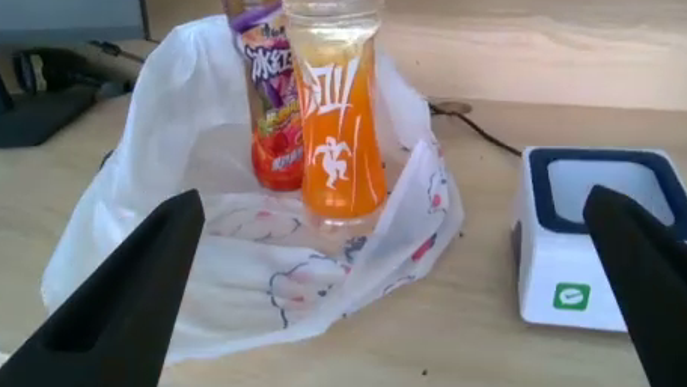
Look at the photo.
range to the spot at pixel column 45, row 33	62.1 cm
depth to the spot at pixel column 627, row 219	10.7 cm
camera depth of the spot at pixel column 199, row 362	29.7 cm
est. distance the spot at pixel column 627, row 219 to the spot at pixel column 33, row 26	70.2 cm
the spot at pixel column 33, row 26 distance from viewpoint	61.9 cm
